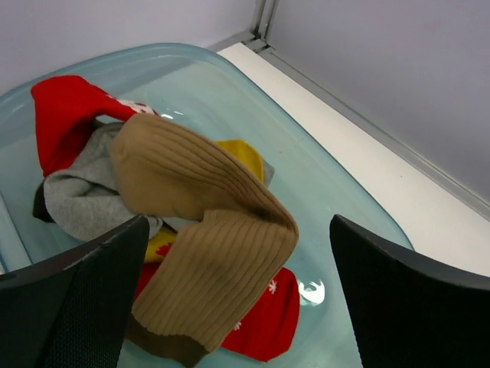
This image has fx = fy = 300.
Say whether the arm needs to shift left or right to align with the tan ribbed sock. left
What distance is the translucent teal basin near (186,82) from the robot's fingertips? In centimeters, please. 32.3cm
